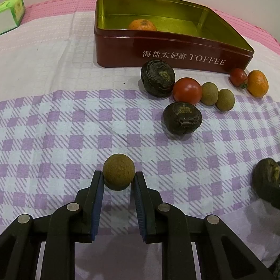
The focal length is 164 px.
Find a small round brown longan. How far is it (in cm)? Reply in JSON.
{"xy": [119, 169], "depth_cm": 11.3}
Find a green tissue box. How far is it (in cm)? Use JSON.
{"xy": [1, 17], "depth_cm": 22.2}
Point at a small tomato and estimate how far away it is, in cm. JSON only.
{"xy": [238, 76], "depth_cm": 16.8}
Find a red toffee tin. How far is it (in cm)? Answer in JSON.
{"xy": [170, 47], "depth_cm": 15.9}
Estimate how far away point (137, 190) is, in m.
0.102
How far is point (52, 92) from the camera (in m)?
0.165
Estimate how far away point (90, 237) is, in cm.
6.7
